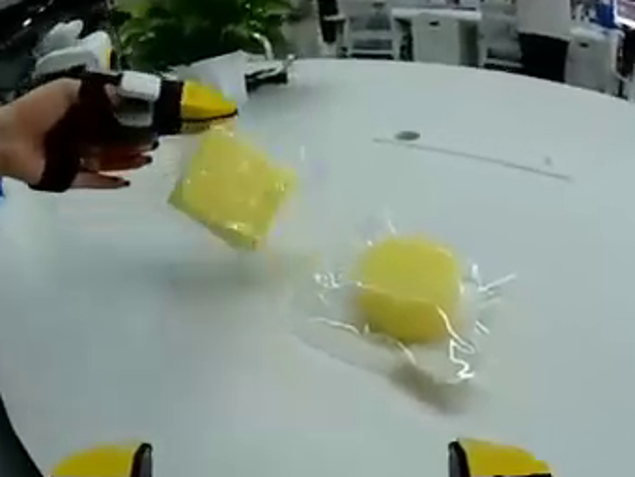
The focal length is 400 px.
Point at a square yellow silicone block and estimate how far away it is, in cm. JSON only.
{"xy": [232, 187], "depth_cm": 31.5}
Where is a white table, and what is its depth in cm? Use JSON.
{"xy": [634, 318], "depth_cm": 24.5}
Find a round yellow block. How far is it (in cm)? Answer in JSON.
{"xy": [406, 287], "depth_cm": 27.1}
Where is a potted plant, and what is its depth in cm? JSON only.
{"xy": [200, 15], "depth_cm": 63.1}
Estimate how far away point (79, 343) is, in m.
0.328
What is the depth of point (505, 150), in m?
0.496
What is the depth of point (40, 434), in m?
0.251
